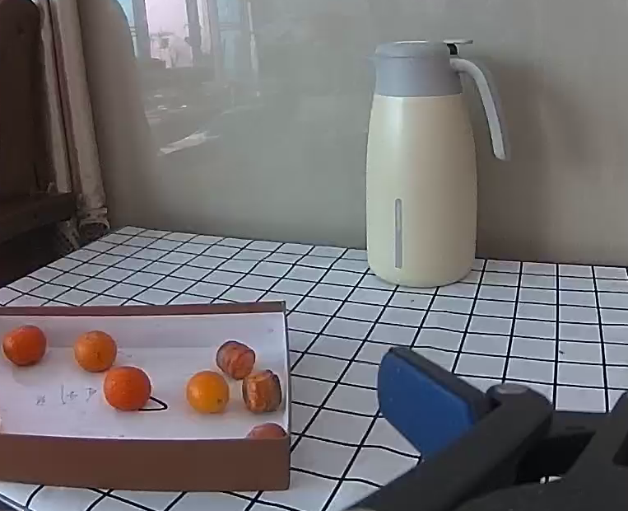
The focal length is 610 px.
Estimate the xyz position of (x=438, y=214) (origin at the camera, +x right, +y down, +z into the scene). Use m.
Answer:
(0.140, -0.043, 0.677)

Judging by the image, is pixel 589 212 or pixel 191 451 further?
pixel 589 212

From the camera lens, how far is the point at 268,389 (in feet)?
1.56

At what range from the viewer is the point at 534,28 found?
2.264 ft

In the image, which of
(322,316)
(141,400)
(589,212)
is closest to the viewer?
(141,400)

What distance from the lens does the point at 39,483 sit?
39.2 centimetres

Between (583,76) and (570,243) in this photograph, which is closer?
(583,76)

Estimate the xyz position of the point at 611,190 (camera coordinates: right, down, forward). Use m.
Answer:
(0.383, -0.073, 0.716)

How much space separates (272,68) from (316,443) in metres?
0.56

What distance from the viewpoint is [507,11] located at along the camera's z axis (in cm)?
69.5

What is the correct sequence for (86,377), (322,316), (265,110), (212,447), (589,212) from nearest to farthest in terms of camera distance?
(212,447) < (86,377) < (322,316) < (589,212) < (265,110)

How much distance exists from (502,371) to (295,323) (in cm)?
22.4

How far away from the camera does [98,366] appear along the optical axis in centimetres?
53.2

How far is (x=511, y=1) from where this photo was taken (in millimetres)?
688

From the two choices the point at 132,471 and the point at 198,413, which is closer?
the point at 132,471

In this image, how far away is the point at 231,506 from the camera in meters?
0.39

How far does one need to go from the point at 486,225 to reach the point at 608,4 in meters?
0.33

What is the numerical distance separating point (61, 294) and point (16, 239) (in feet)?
0.72

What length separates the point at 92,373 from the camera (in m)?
0.54

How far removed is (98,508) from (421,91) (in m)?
0.51

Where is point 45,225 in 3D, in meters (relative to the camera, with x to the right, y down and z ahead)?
(-0.411, -0.044, 0.883)

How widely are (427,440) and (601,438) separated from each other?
1.67 inches

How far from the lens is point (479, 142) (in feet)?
2.48
